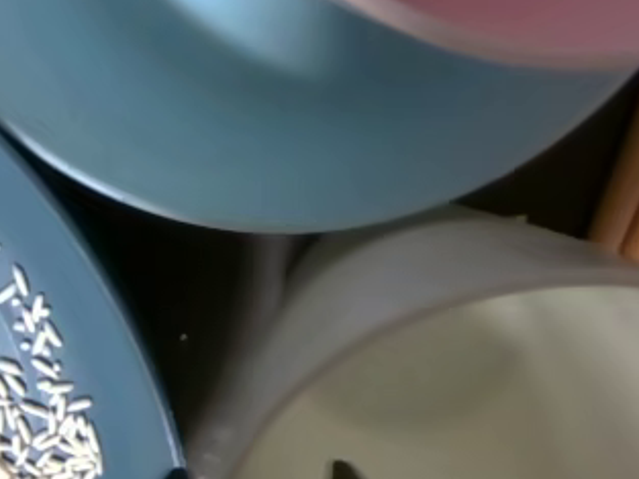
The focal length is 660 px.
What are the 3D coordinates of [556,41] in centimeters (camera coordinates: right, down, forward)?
(1.9, -1.6, 5.8)

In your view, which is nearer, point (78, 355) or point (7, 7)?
point (7, 7)

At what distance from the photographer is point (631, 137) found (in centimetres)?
14.5

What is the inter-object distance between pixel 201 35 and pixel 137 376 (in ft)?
0.24

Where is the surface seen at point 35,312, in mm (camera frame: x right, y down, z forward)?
(-64, 16, 142)

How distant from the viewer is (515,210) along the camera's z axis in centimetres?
14.8

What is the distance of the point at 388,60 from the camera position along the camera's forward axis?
5.33 inches

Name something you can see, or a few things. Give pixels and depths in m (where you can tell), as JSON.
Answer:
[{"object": "white cup", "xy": [560, 449]}, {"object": "small light-blue dish", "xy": [274, 82], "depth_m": 0.134}]

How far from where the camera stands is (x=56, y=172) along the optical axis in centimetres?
13.9

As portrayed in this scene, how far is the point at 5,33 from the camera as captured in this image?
3.92 inches

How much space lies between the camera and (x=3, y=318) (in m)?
0.14

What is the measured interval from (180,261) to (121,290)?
0.61 inches

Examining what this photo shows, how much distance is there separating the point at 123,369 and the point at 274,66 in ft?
0.24

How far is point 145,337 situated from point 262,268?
3.2cm

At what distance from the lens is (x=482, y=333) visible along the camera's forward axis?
0.483ft

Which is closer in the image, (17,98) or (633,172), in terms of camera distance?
(17,98)

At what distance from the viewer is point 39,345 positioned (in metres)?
0.14
